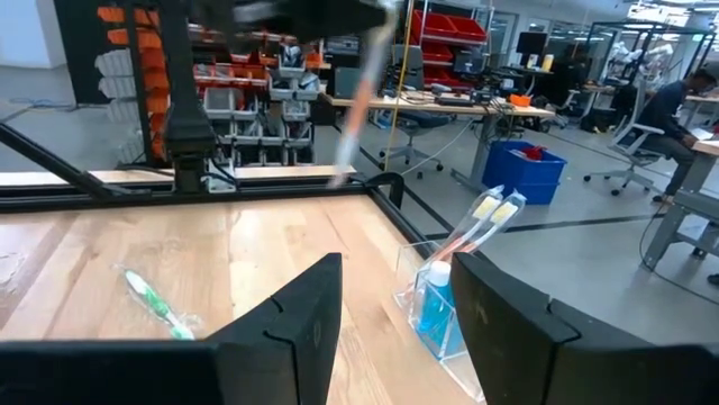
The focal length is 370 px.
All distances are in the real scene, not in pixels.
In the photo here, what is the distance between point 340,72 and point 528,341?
7.787ft

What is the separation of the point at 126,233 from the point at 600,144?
5.985 meters

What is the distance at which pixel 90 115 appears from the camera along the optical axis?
3881 millimetres

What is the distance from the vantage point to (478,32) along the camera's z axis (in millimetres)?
4941

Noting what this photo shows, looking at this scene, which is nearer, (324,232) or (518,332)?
(518,332)

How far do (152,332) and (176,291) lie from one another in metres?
0.072

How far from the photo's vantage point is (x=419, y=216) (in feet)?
8.705

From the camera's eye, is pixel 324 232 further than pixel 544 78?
No

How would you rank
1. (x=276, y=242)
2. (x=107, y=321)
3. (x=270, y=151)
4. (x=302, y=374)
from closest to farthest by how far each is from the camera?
(x=302, y=374), (x=107, y=321), (x=276, y=242), (x=270, y=151)

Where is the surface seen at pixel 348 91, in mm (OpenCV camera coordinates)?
(-79, -724, 2321)

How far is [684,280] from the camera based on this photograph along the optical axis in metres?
2.213

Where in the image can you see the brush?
(353, 124)

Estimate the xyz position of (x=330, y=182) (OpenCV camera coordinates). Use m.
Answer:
(-0.068, -0.049, 0.813)

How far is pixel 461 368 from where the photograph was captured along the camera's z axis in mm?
402

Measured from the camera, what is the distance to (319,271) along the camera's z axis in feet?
0.293

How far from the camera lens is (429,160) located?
3725 millimetres

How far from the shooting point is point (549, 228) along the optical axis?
2.696 metres

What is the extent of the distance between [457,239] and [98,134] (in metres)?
3.971
